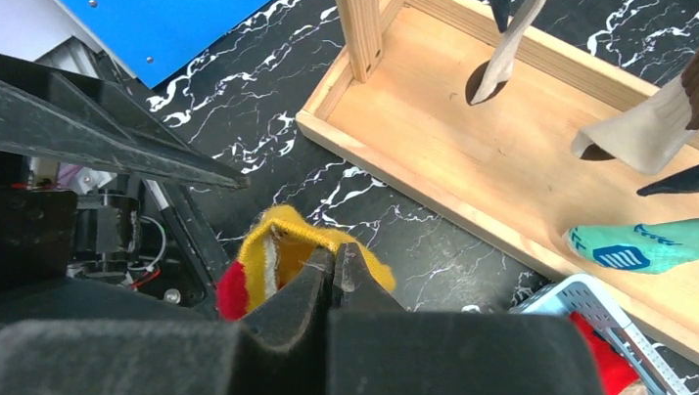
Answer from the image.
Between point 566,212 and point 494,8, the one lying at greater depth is point 566,212.
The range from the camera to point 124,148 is 133 mm.
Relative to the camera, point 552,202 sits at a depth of 490 mm.
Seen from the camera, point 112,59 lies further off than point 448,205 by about 144 mm.
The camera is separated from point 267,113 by 556 mm.
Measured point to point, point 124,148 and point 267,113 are 434 mm apart.
